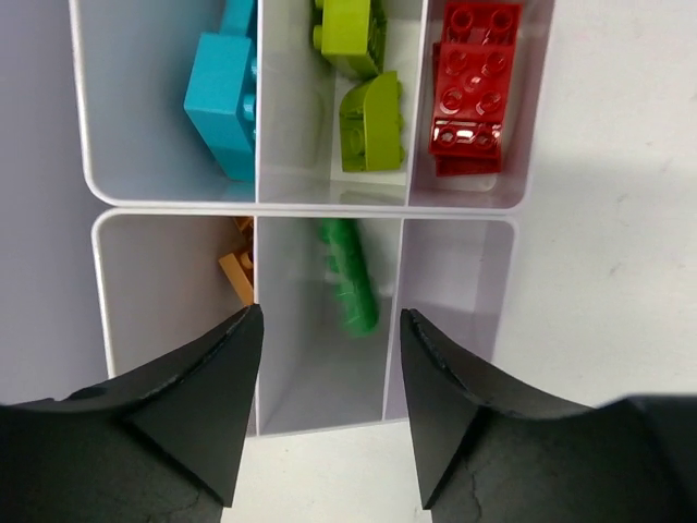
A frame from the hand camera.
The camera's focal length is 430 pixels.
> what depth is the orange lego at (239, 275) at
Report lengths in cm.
~21.8 centimeters
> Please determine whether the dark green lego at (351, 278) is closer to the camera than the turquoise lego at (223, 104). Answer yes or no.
no
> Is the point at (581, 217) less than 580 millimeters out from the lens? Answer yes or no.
yes
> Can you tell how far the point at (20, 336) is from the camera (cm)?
~25.7 centimeters
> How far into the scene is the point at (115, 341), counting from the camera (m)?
~0.153 meters
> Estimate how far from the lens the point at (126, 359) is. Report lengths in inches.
~6.3 inches
